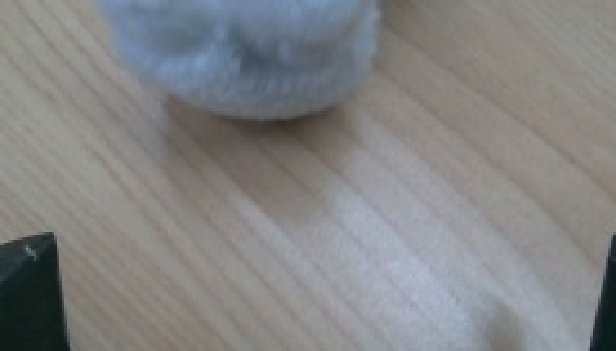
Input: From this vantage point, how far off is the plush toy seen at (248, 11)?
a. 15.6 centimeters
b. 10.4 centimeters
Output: b
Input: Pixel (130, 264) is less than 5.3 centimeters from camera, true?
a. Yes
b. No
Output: b
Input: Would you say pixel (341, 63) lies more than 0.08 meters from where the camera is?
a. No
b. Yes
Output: b
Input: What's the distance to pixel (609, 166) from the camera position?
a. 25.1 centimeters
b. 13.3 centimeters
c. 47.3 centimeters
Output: b
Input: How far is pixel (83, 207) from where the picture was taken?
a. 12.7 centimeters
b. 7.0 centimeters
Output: a
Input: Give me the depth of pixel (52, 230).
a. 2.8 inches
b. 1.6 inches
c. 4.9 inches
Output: c
